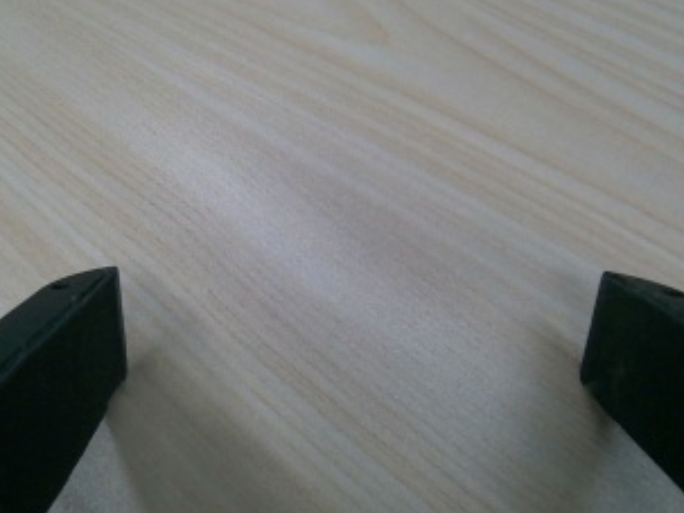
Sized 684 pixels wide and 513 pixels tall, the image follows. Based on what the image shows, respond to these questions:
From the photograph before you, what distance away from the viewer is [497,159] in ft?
0.410

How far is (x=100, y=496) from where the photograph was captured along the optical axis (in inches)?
3.35

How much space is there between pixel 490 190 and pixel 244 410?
7.5cm

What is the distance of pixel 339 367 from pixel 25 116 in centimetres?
10.4

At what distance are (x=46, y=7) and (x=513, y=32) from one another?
0.141 m

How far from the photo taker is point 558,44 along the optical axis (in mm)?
145

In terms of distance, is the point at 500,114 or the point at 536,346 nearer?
the point at 536,346

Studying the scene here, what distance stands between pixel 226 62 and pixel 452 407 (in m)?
0.106

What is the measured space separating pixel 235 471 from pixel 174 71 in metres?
0.104

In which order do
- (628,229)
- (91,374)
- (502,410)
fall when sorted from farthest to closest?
(628,229) > (502,410) > (91,374)

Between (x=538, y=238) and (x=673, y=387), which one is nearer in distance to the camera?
(x=673, y=387)

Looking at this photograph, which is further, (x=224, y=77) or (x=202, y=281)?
(x=224, y=77)

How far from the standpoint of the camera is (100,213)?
110mm

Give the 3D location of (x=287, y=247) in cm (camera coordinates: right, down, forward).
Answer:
(-1.2, -0.2, 11.0)

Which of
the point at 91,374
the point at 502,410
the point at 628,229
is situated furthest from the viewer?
the point at 628,229

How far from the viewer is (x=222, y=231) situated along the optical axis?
0.362ft

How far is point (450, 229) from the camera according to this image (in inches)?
4.51

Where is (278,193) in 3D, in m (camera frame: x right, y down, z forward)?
(-0.015, -0.015, 0.116)

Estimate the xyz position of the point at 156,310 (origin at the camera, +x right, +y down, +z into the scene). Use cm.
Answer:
(-3.9, 1.1, 10.1)

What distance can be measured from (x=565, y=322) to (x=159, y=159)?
10.0 cm

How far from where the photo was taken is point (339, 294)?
106 millimetres

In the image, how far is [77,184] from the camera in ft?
0.373

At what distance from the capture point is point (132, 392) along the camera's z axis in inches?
3.68
